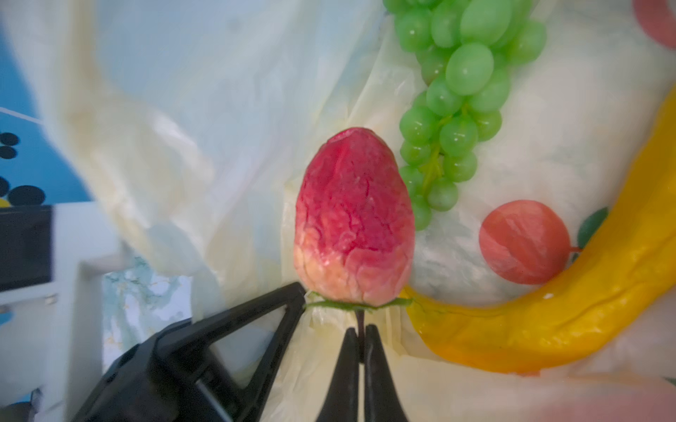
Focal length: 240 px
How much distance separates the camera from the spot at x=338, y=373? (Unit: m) Depth: 0.069m.
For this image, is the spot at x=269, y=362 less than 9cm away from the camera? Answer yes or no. No
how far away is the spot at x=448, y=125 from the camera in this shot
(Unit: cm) Somewhere near 11.6cm.
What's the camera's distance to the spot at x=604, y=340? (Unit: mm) Maybe 94mm.
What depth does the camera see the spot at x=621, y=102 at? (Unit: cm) Roughly 11.6cm from the viewpoint.
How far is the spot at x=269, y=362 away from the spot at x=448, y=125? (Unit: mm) I'd say 154mm.
